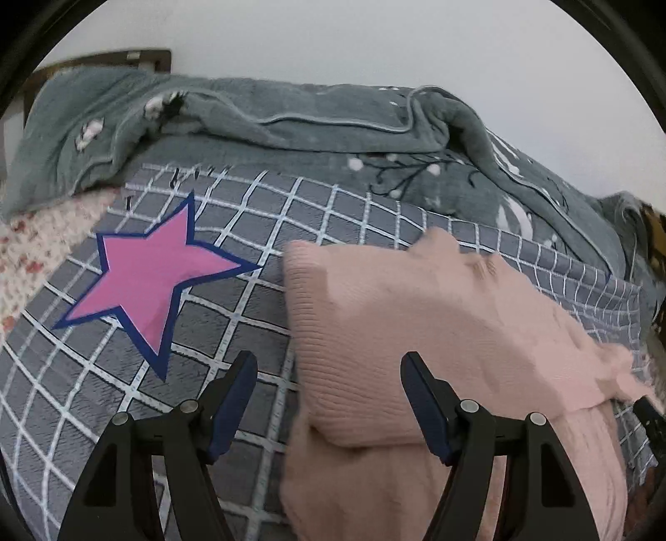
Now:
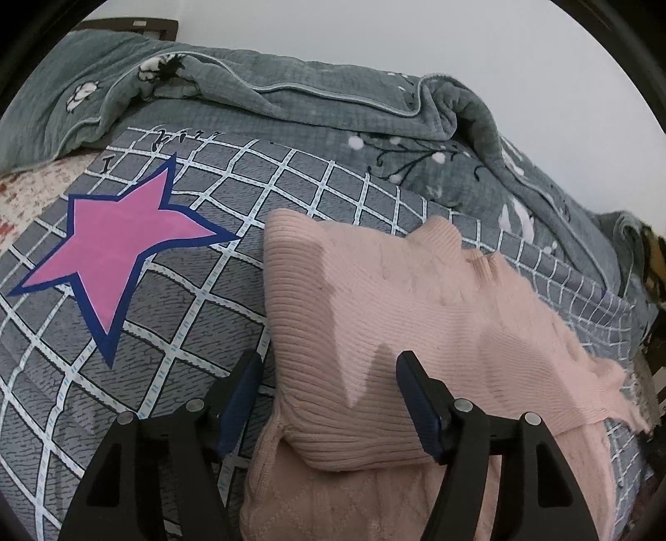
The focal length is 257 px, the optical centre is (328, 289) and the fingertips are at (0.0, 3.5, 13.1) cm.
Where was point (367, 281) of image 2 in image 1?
[374, 294]
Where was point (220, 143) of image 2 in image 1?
[232, 178]
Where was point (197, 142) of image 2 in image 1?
[210, 178]
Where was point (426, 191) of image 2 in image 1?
[425, 202]
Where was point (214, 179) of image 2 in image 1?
[231, 214]
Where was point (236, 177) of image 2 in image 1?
[250, 211]
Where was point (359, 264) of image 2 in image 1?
[365, 282]
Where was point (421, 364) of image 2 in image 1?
[426, 364]
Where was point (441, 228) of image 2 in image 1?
[439, 238]
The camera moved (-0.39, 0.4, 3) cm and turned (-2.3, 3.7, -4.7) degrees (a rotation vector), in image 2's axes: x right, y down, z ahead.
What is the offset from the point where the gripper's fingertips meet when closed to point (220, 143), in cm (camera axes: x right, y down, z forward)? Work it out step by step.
In image 1: (232, 178)
Lens distortion: too large to triangulate
Estimated depth ~ 21.1 cm
Right of the camera ~ -10.9 cm
Down from the camera ~ -14.7 cm
Offset = (right, down, depth) - fingertips = (-10.9, -14.7, 21.1) - (0.0, 3.5, 13.1) = (-10.9, -18.2, 8.0) cm
If I closed now, would that point be between the fingertips? no
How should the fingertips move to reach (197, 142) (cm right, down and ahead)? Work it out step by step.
In image 1: (210, 178)
Lens distortion: too large to triangulate
Estimated depth ~ 20.5 cm
Right of the camera ~ -13.4 cm
Down from the camera ~ -15.0 cm
Offset = (right, down, depth) - fingertips = (-13.4, -15.0, 20.5) - (0.0, 3.5, 13.1) = (-13.4, -18.5, 7.4) cm
If I closed now, would that point be between the fingertips? no
